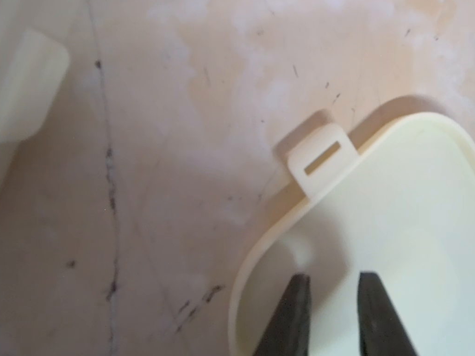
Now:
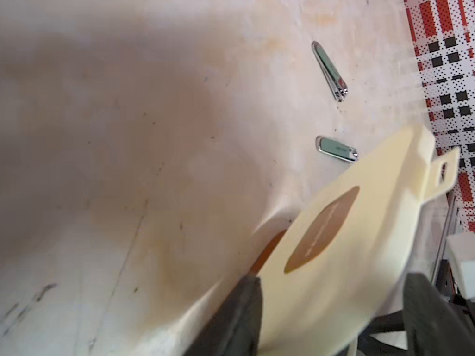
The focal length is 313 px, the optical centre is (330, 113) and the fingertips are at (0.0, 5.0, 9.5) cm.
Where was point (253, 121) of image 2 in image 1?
[470, 92]
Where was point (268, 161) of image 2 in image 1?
out of view
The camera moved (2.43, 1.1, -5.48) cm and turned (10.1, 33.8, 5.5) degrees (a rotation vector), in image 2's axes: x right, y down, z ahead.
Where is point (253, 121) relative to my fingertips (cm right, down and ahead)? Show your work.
Same point in image 1: (470, 92)
Lens distortion: small
With the camera's turn undone = (470, 92) rotated by (-10.1, -33.8, -5.5) degrees = (277, 145)
Parallax in x = 277 - 253 = 24 px
Pixels from centre = 277 - 330 = -53 px
Depth = (focal length * move right - pixels from centre * move ahead) / parallax = (313 * 2.43 - (-53) * (-5.48)) / 24 = (760.59 - 290.44) / 24 = 470.15 / 24 = 19.6 cm
Right of the camera = (x - centre x) * depth / focal length = (253 - 330) * 19.6 / 313 = -4.8 cm
Down from the camera = (y - centre y) * depth / focal length = (121 - 113) * 19.6 / 313 = 0.5 cm
Offset = (right, down, depth) - fingertips = (-4.8, 0.5, 19.6) - (0.0, 5.0, 9.5) = (-4.8, -4.5, 10.1) cm
Between the fingers? no
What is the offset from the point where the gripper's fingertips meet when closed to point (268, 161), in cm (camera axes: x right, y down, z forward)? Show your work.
Same point in image 1: out of view, so can't triangulate
Estimated depth ~ 20.5 cm
Right of the camera ~ -4.1 cm
Down from the camera ~ 2.9 cm
Offset = (right, down, depth) - fingertips = (-4.1, 2.9, 20.5) - (0.0, 5.0, 9.5) = (-4.1, -2.1, 11.0) cm
Between the fingers? no
